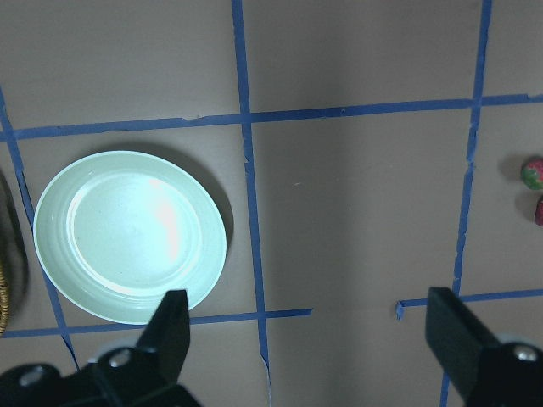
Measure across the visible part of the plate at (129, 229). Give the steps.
Physical span ≈ 19.4 cm
Edge pixels: (41, 264), (216, 207)
Span in pixels = √((216 - 41)² + (264 - 207)²) = 184 px
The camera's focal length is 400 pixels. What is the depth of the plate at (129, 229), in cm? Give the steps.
Depth = focal length × physical span / span in pixels = 400 × 19.4 / 184 = 42.2 cm
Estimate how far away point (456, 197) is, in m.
0.441
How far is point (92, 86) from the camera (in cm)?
38.5
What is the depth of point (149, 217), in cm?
42.5
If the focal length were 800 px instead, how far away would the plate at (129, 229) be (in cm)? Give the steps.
Depth = focal length × physical span / span in pixels = 800 × 19.4 / 184 = 84.3 cm
